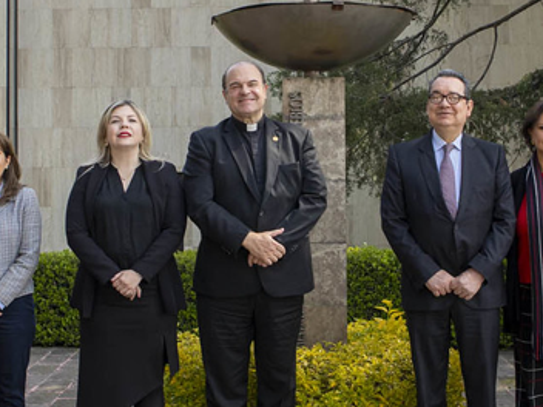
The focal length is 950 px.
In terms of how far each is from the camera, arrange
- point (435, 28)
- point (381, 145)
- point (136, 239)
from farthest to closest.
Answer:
point (435, 28) → point (381, 145) → point (136, 239)

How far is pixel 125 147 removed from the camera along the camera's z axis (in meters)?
4.05

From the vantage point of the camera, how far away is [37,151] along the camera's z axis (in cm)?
1069

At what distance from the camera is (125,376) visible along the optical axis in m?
4.05

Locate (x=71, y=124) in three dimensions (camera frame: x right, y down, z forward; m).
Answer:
(-2.22, -0.90, 10.67)

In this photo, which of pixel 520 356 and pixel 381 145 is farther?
pixel 381 145

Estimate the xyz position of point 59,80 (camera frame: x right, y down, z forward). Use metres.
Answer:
(-2.36, -1.38, 10.64)

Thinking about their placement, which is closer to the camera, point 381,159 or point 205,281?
point 205,281

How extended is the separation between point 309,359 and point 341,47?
1479 mm

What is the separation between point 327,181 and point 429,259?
93cm

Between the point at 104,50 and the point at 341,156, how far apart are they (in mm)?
6409

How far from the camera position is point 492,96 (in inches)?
336

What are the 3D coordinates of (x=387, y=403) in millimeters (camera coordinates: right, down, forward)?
(525, 885, 4347)

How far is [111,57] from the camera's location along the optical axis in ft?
34.8

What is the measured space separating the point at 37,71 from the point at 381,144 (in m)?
4.17

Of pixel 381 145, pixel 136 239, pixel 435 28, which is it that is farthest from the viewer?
pixel 435 28

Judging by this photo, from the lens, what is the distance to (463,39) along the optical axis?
376 inches

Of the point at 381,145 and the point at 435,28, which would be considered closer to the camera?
the point at 381,145

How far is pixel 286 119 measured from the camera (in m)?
4.74

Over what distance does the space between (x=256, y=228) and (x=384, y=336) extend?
1.16m

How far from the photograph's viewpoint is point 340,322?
492 cm

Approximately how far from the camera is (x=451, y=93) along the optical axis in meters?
4.11

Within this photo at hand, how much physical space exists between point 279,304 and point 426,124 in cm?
489
